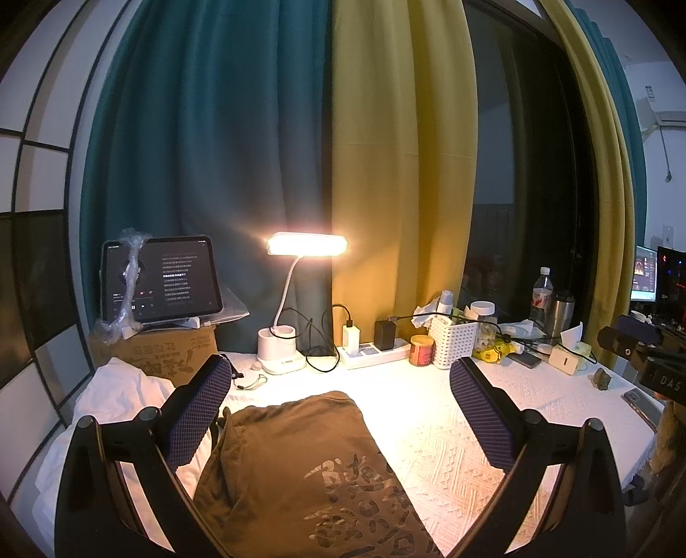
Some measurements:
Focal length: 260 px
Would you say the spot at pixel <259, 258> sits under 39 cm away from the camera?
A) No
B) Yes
A

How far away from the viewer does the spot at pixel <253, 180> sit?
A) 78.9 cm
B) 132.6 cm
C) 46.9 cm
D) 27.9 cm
C

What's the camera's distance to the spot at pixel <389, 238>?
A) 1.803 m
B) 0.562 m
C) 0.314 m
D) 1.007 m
B

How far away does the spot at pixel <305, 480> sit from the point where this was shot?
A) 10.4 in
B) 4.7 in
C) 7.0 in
A

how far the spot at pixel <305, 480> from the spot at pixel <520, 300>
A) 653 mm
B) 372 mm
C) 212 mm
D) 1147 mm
D

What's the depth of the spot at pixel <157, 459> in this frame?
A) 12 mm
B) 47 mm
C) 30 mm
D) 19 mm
B

